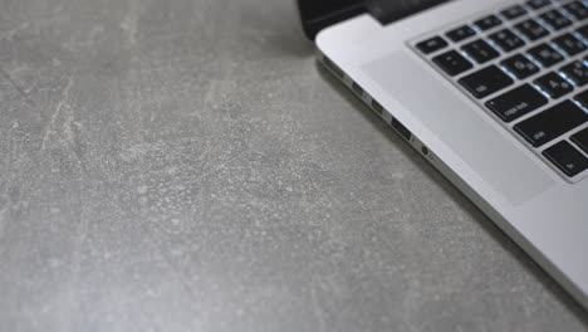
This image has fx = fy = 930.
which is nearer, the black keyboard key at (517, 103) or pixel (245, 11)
The closer one is the black keyboard key at (517, 103).
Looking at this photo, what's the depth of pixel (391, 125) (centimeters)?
Roughly 43.9 centimeters.
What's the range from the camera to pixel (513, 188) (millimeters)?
I'd say 403 millimeters.
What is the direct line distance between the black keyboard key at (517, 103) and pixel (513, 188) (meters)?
About 0.050 meters, straight-line.
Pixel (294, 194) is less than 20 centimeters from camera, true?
No
